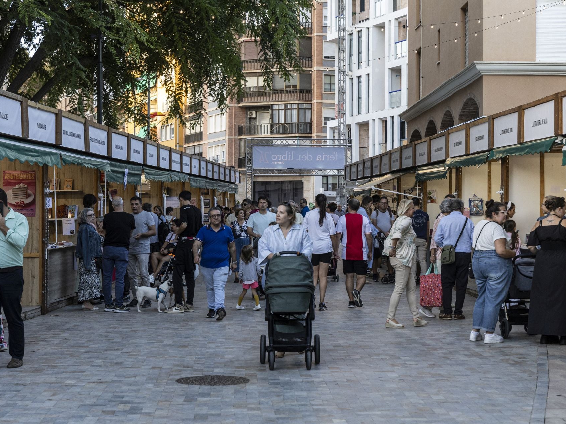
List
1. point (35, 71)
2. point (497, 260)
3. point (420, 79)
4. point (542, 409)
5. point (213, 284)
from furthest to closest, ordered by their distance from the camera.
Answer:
point (420, 79)
point (35, 71)
point (213, 284)
point (497, 260)
point (542, 409)

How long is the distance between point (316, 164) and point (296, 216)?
23245mm

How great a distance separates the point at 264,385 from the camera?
808 cm

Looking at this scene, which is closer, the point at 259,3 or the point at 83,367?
the point at 83,367

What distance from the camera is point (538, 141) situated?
41.5 ft

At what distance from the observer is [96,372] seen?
8.69 metres

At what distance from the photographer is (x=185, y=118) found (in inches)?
775

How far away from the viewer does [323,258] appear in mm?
14136

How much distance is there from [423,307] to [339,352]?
3.99 m

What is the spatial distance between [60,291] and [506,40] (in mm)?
15598

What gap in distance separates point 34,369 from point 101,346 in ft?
5.26

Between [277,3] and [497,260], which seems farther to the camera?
[277,3]

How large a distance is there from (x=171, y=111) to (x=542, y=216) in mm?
9350

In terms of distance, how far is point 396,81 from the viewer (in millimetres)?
59005

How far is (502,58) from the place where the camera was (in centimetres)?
2469

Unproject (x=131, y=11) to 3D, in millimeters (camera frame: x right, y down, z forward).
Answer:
(-3200, -4247, 18040)

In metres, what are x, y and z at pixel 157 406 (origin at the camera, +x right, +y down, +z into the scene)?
(-1.05, 1.63, 7.14)

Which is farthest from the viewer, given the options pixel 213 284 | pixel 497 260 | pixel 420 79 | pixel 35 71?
pixel 420 79

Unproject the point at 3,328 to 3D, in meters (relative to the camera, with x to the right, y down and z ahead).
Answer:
(-3.53, 1.47, 10.78)

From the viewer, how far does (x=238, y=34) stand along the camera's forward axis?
1866 cm

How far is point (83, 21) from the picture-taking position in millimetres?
19880

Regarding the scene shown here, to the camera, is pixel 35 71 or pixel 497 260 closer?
pixel 497 260

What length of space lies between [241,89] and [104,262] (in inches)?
246
